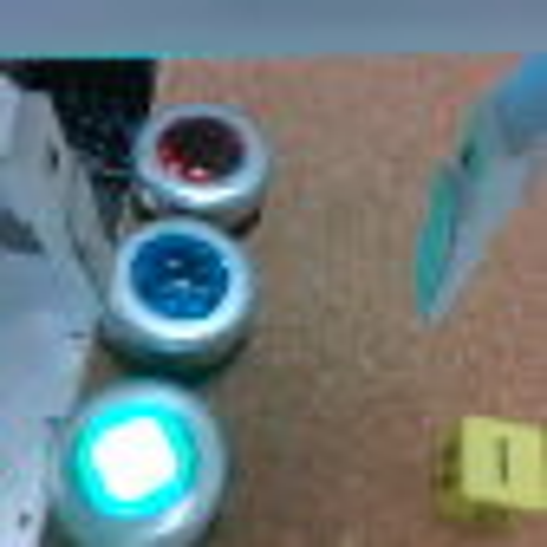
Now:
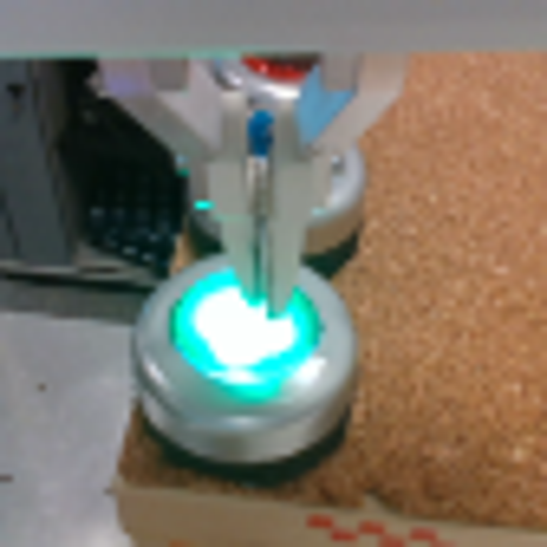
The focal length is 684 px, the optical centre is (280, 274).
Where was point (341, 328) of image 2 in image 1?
[214, 459]
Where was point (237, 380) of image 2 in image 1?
[124, 516]
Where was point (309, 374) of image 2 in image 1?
[182, 508]
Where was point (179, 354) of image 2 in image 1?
[78, 491]
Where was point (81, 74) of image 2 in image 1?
out of view
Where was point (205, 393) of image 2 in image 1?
[97, 526]
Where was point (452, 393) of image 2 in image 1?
[307, 487]
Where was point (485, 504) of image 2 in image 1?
out of view
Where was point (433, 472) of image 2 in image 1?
out of view
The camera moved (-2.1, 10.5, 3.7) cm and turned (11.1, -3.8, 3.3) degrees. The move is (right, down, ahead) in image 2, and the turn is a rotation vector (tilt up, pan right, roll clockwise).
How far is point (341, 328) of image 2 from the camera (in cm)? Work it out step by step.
In image 1: (214, 459)
Lens distortion: small
With the camera's turn undone = (214, 459) rotated by (-11.1, 3.8, -3.3) degrees = (272, 613)
Shift in y = 613 - 328 = 285 px
Pixels from centre = 613 - 274 = 339 px
Depth = (focal length × move down - pixels from centre × move ahead) / shift = (684 × 10.5 - 339 × 3.7) / 285 = (7182 - 1254.3) / 285 = 5927.7 / 285 = 20.8 cm
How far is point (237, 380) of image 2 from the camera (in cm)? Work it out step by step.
In image 1: (124, 516)
Lens distortion: small
With the camera's turn undone = (124, 516) rotated by (-11.1, 3.8, -3.3) degrees = (178, 682)
Shift in y = 682 - 380 = 302 px
Pixels from centre = 682 - 274 = 408 px
Depth = (focal length × move down - pixels from centre × move ahead) / shift = (684 × 10.5 - 408 × 3.7) / 302 = (7182 - 1509.6) / 302 = 5672.4 / 302 = 18.8 cm
